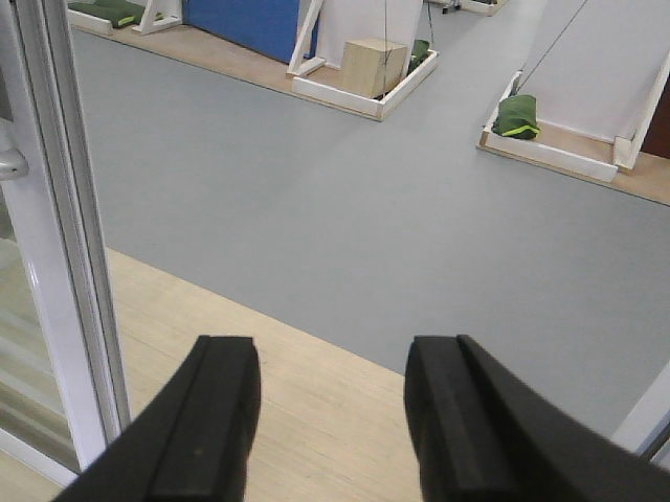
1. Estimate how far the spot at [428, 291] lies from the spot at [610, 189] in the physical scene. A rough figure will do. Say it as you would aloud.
four feet
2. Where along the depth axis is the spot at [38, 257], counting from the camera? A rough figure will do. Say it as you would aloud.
two feet
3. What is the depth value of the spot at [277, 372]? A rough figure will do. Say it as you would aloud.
five feet
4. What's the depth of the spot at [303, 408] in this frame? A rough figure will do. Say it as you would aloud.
four feet
